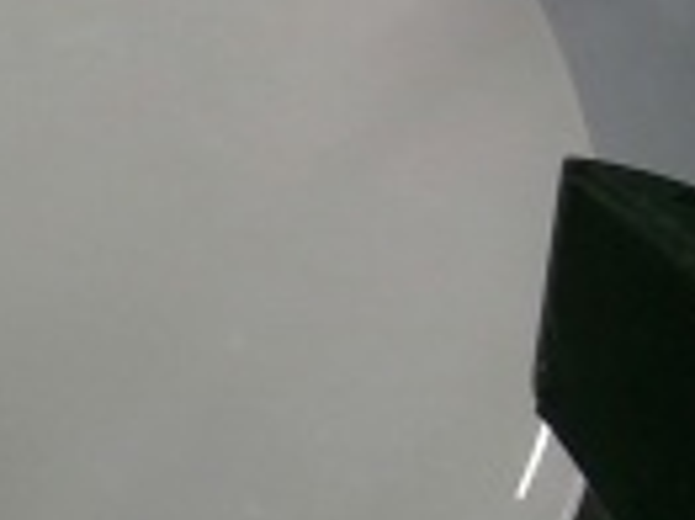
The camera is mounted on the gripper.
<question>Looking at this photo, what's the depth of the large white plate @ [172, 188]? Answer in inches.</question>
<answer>~9.0 in</answer>
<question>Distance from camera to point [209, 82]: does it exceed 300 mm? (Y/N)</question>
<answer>N</answer>
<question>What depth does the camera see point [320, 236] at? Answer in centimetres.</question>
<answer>~25.7 cm</answer>
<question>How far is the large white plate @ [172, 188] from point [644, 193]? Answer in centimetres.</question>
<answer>~14.3 cm</answer>
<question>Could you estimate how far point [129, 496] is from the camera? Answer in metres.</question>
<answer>~0.207 m</answer>
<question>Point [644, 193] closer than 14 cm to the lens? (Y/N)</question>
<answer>Y</answer>
